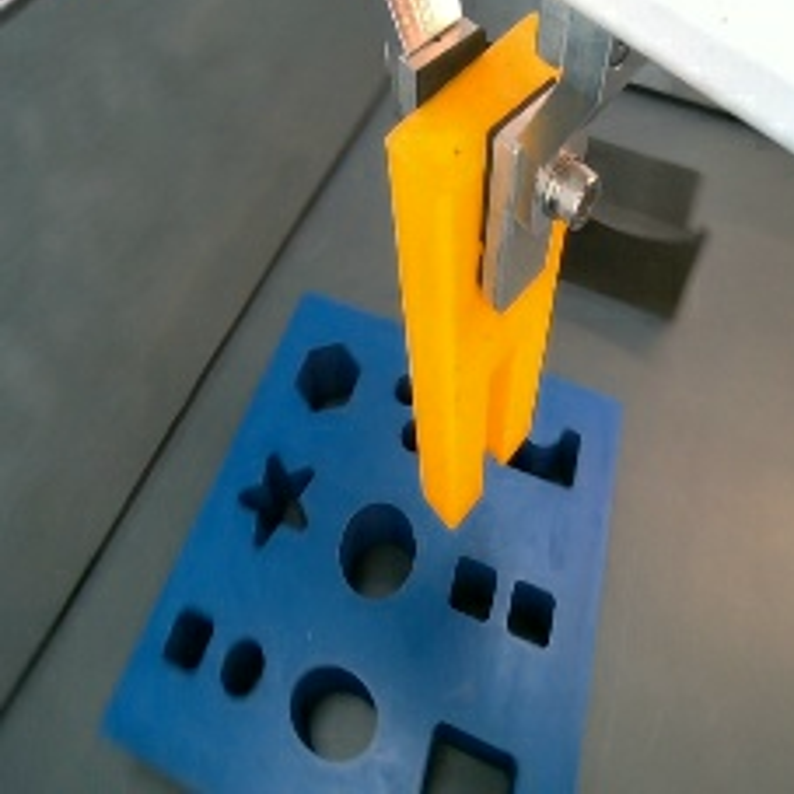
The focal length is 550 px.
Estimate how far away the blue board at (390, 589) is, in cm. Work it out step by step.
Actual size ≈ 22.9 cm
Edges: (195, 522), (592, 659)
Size in the image = √((592 − 195)² + (659 − 522)²) = 420 px
Depth = focal length × actual size / size in the image = 550 × 22.9 / 420 = 30.0 cm
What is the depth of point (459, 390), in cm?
16.9
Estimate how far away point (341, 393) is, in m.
0.409
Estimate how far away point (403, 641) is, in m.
0.288
